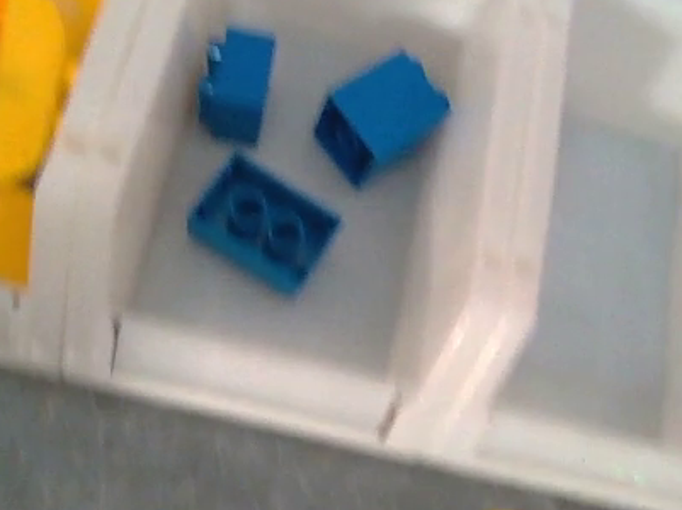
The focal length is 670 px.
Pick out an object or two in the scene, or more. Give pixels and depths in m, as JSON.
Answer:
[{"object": "tray", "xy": [284, 378], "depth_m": 0.208}]

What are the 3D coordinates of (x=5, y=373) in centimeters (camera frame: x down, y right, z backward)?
(4.2, -11.8, -23.0)

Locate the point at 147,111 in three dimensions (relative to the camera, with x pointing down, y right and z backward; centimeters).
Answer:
(-4.0, -5.4, -18.7)

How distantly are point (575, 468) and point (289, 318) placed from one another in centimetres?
11.5

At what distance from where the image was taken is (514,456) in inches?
8.75

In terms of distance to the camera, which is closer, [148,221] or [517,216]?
[517,216]

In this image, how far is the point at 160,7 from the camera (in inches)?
7.81

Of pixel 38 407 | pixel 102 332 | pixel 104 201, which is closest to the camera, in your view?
pixel 104 201

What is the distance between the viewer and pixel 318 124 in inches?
10.70

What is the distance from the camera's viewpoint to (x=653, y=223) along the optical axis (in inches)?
12.10

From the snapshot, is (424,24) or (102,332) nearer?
(102,332)

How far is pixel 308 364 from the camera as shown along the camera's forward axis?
209 mm

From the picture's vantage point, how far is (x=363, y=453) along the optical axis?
24.8 cm

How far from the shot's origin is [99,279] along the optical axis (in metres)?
0.187

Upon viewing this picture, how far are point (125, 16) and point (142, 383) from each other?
110 mm

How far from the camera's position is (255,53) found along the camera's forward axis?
0.252 meters

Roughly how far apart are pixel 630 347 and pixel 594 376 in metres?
0.023

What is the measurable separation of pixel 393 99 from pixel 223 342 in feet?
0.380
